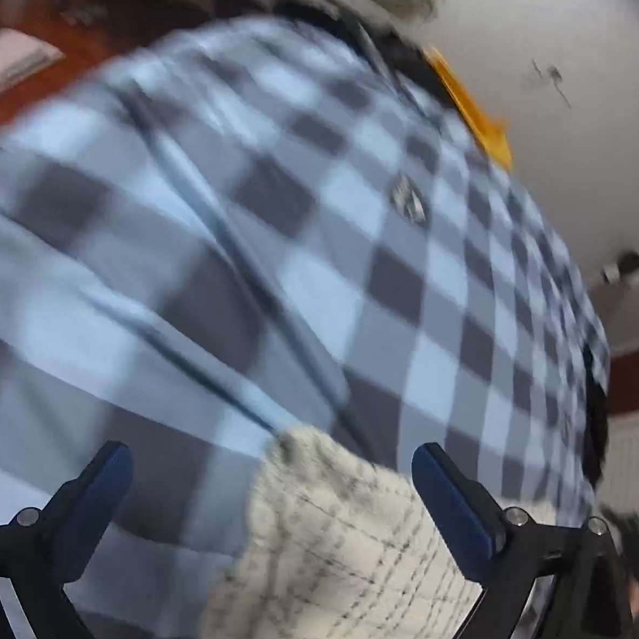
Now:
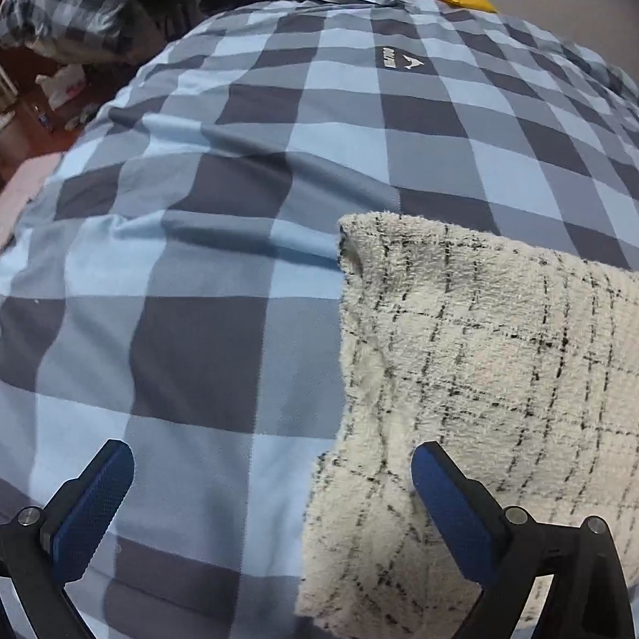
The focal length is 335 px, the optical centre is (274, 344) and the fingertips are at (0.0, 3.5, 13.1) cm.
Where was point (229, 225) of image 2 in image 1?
[204, 362]
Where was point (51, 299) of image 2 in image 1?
out of view
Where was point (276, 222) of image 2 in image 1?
[244, 382]
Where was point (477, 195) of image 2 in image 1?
[398, 390]
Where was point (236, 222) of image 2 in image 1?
[212, 361]
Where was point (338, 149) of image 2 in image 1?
[318, 305]
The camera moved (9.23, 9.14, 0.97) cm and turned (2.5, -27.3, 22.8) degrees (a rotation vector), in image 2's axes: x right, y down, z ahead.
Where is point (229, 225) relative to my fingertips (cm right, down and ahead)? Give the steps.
In image 1: (204, 362)
Lens distortion: small
With the camera's turn undone = (204, 362) rotated by (-2.5, 27.3, -22.8) degrees = (379, 371)
Parallax in x = 379 - 229 = 150 px
Pixels from centre = 379 - 274 = 105 px
Depth = (focal length · move right - pixels from centre · move ahead) / parallax = (335 · 9.23 - 105 · 0.97) / 150 = (3092.05 - 101.85) / 150 = 2990.2 / 150 = 19.9 cm
Right of the camera ≈ -2.8 cm
Down from the camera ≈ -7.5 cm
From the fingertips = (right, down, depth) - fingertips = (-2.8, -7.5, 19.9) - (0.0, 3.5, 13.1) = (-2.8, -11.0, 6.8) cm
If I closed now, would that point be between the fingertips? no
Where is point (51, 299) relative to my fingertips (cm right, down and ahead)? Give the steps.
In image 1: out of view, so can't triangulate
Depth ≈ 20.8 cm
Right of the camera ≈ -16.6 cm
Down from the camera ≈ -3.4 cm
From the fingertips = (right, down, depth) - fingertips = (-16.6, -3.4, 20.8) - (0.0, 3.5, 13.1) = (-16.6, -6.9, 7.7) cm
If I closed now, would that point be between the fingertips? no
